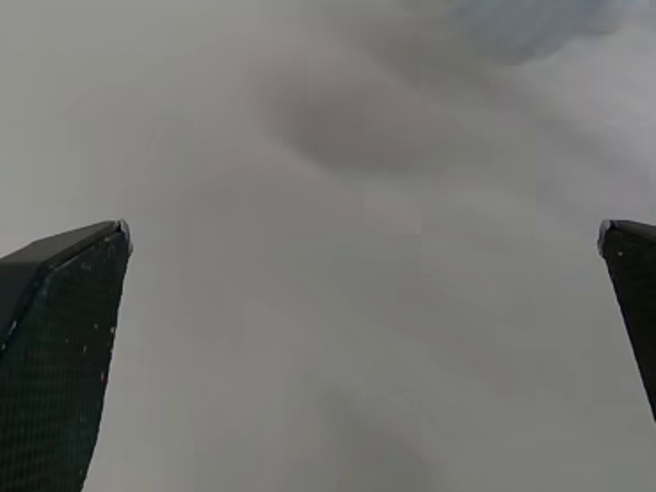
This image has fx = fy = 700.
(1) Depth to the surface at 22,318, please.
Solution: 6.6 cm
(2) Depth to the surface at 651,263, please.
Solution: 9.0 cm
(3) Depth to the surface at 637,235, please.
Solution: 9.5 cm
(4) Depth to the surface at 285,135, please.
Solution: 17.6 cm
(5) Depth to the surface at 340,405, please.
Solution: 12.4 cm
